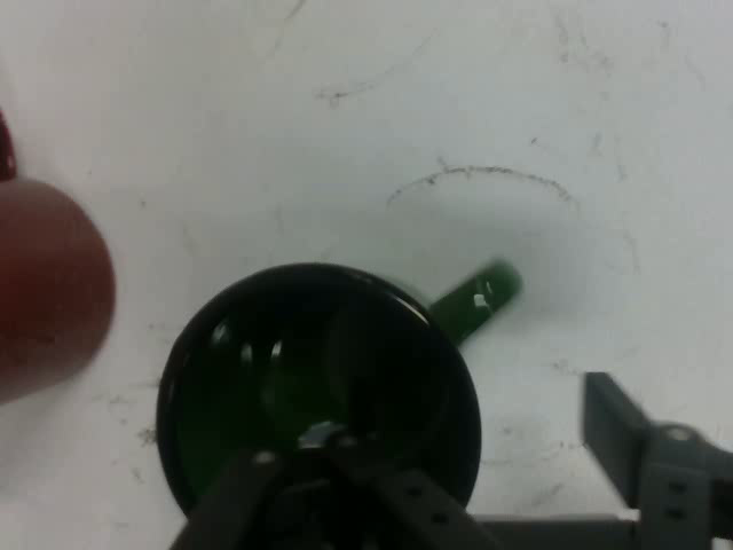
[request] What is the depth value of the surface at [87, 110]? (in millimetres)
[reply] 284 millimetres from the camera.
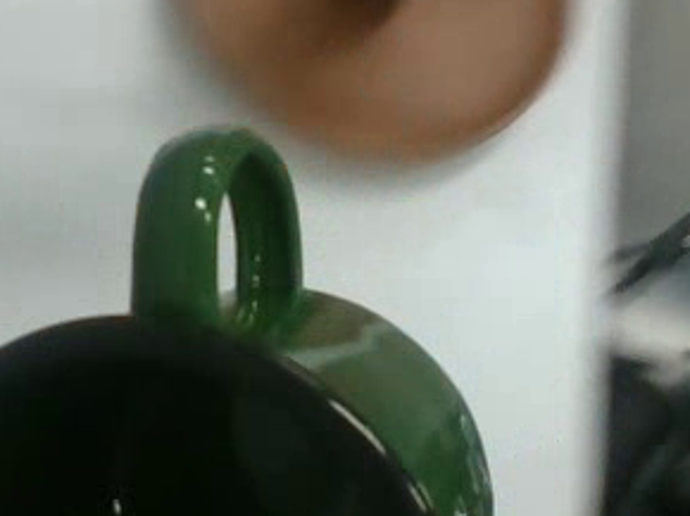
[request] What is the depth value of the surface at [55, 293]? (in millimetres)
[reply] 501 millimetres from the camera.
